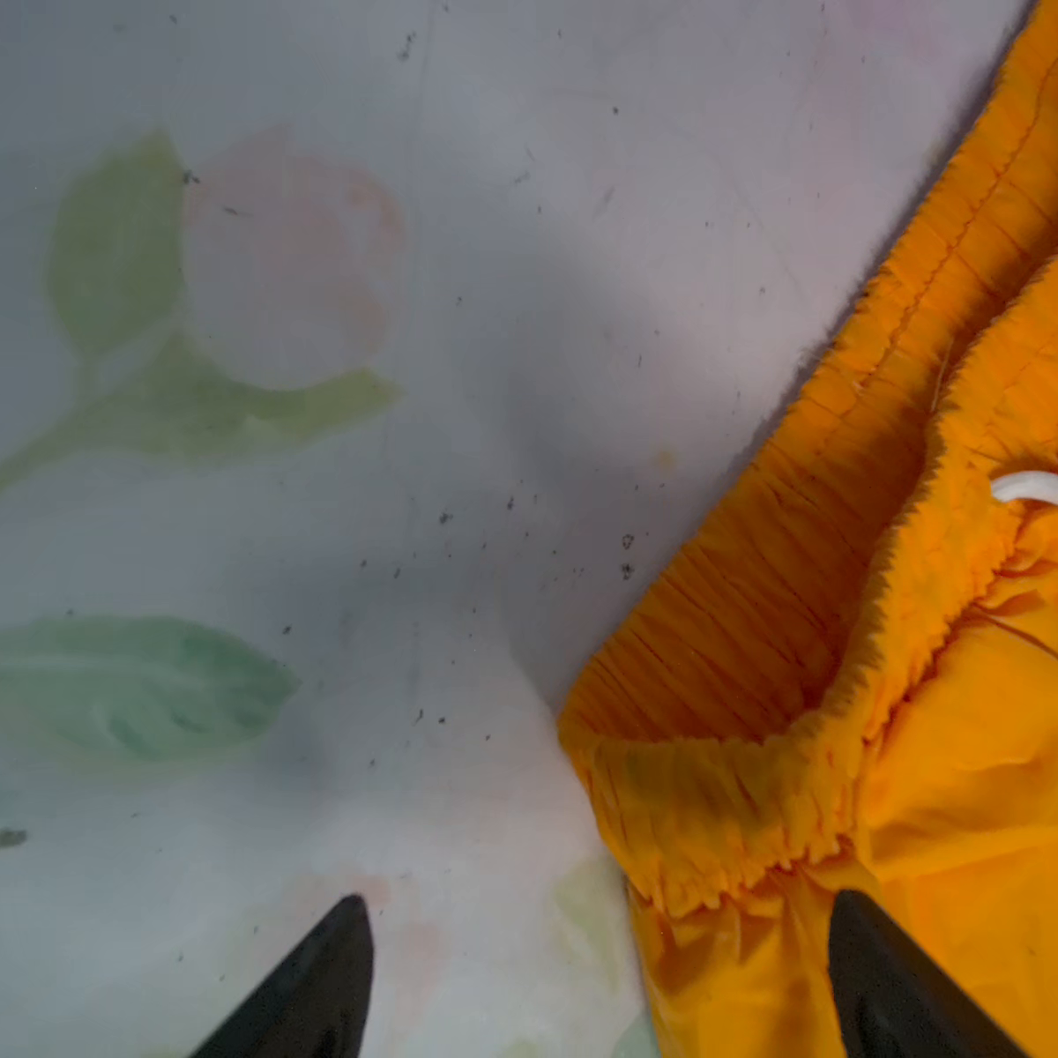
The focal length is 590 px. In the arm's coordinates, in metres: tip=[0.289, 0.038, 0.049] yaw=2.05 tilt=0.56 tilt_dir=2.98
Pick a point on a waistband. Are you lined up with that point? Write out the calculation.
Waistband: at (829, 587)
Going straight down, the gripper lands at: (529, 817)
Gap right in the picture ~ 0.074 m
Gap up in the picture ~ 0.046 m
Picture right, in the arm's axes = (cos(yaw), sin(yaw)) = (cos(2.05), sin(2.05)) = (-0.461, 0.887)
Picture up, in the arm's axes = (-sin(yaw), cos(yaw)) = (-0.887, -0.461)
Move = gap right * picture right + gap up * picture up = 0.074 * (-0.461, 0.887) + 0.046 * (-0.887, -0.461) = (-0.075, 0.044) m
Target = tip + move = (0.289, 0.038) + (-0.075, 0.044) = (0.214, 0.082) m
Distance to move = sqrt((-0.075)**2 + 0.044**2) = 0.087 m
Lined up (within 0.02 m)? 0.087 >= 0.02, so no
